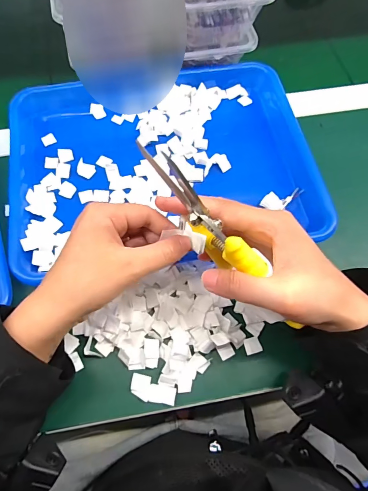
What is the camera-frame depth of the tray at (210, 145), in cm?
38.1
